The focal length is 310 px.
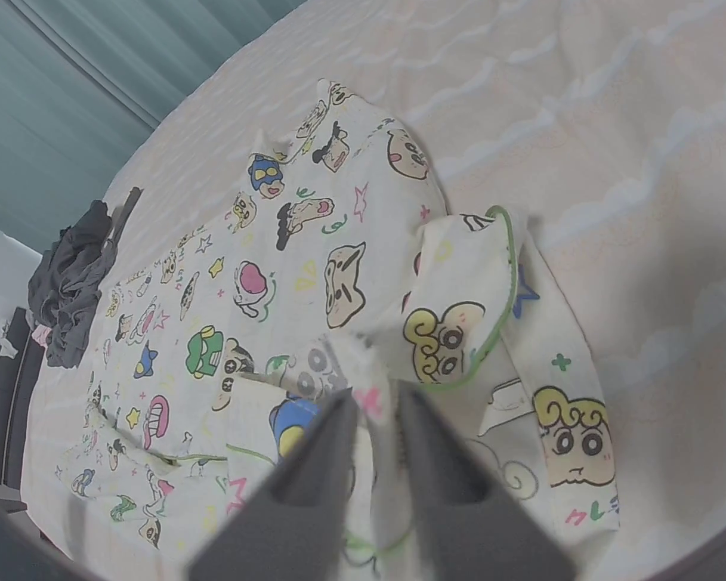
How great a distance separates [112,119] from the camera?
116.5 centimetres

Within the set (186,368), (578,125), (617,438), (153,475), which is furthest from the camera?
(186,368)

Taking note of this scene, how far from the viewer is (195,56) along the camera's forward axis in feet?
3.47

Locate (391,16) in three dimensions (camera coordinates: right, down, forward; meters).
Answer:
(0.039, -0.376, 0.323)

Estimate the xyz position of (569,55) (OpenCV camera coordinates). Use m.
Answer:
(0.153, -0.163, 0.155)

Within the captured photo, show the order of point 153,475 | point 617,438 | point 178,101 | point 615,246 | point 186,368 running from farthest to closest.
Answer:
point 178,101 → point 186,368 → point 153,475 → point 615,246 → point 617,438

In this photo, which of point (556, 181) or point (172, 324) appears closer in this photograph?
point (556, 181)

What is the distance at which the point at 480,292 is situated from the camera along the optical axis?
0.13 metres

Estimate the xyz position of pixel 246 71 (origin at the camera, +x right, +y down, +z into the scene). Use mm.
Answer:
(-314, -556, 646)

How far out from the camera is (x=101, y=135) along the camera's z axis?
1218 mm

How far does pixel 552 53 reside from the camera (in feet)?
0.55

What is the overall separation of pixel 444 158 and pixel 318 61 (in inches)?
14.27

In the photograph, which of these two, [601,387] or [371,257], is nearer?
[601,387]

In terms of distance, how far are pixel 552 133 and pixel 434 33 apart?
0.704ft

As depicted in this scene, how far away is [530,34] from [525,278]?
22.2 centimetres

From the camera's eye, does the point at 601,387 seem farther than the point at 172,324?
No

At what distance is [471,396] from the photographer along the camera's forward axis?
12.8cm

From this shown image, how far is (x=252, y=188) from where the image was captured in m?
0.28

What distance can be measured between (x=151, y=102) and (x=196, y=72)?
29.4cm

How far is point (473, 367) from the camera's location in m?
0.13

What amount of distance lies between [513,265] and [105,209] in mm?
998

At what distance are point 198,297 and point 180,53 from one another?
1456 millimetres

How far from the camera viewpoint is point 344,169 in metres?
0.22
